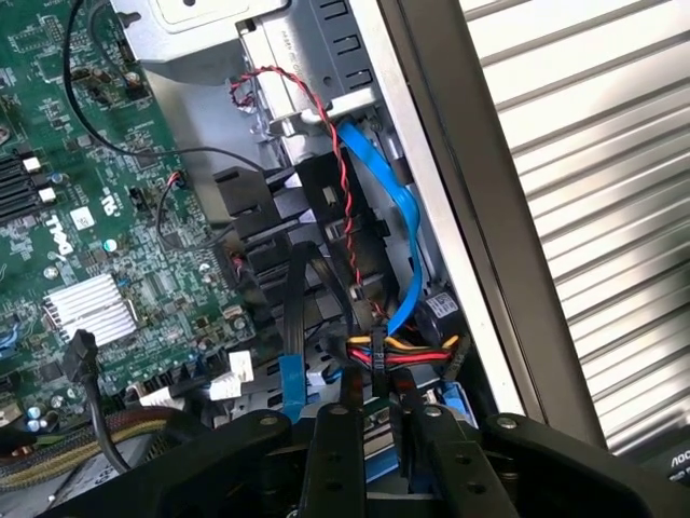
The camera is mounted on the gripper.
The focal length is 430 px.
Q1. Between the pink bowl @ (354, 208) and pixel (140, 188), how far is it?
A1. No pink bowl in view

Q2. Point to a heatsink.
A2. (92, 305)

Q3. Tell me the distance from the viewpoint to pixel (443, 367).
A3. 19 centimetres

